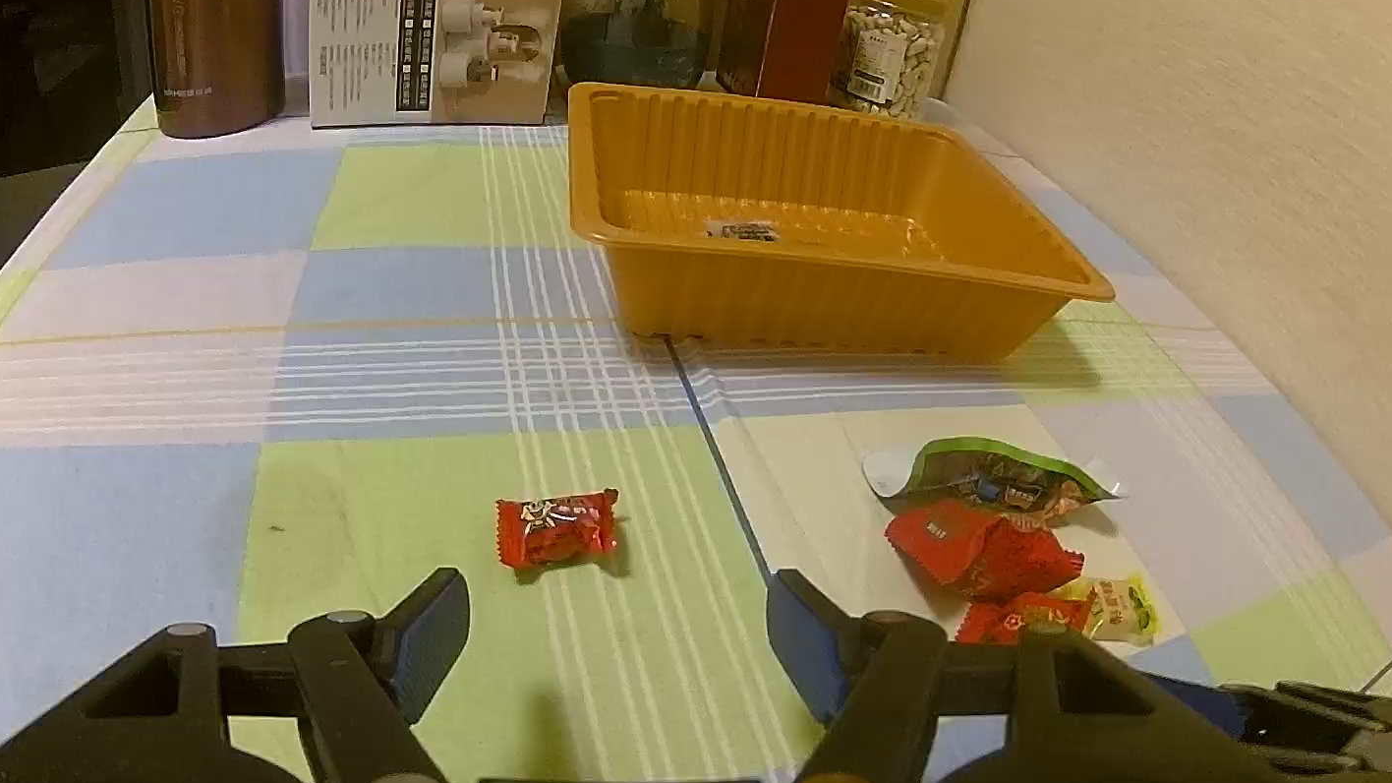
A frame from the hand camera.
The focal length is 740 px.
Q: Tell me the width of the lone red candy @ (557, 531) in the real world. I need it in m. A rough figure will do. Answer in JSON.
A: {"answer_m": 0.02}
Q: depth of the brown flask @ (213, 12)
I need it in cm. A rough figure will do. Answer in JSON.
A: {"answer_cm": 41}
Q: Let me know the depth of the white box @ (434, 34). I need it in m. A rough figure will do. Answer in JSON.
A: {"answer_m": 0.46}
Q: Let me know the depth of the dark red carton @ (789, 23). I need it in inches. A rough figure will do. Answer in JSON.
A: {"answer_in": 21}
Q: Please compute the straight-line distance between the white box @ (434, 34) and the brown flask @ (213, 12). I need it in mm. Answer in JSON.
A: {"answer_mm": 168}
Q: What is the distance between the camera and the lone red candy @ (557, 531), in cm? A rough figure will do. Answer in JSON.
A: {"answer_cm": 23}
